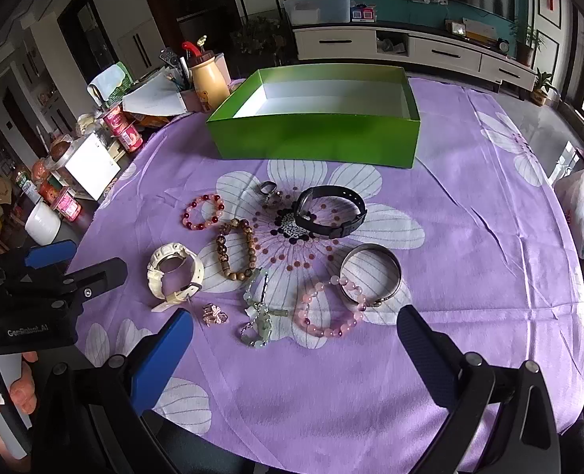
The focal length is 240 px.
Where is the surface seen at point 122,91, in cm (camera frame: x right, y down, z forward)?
(-51.0, -43.5, 49.6)

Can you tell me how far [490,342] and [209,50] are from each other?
0.651 m

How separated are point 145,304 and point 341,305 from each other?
0.219m

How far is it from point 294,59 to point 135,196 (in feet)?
6.075

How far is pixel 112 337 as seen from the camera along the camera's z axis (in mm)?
223

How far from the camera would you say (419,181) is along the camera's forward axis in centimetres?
26.7

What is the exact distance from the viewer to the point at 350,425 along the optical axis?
146mm

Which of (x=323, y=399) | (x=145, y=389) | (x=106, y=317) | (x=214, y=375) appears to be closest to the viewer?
(x=145, y=389)

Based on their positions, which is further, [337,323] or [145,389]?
[337,323]

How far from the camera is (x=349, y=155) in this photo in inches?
11.46

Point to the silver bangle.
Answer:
(372,271)

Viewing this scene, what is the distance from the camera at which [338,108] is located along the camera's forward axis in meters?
0.381

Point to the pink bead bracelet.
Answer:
(330, 307)

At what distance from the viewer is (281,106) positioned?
0.417 meters

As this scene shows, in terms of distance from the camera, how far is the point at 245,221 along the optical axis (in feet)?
0.880

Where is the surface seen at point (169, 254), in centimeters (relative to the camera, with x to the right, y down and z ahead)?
(-12.8, 1.8, 23.1)

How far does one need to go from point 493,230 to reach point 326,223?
7.89 inches

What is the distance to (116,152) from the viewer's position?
18.69 inches

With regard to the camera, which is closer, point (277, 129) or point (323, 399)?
point (323, 399)
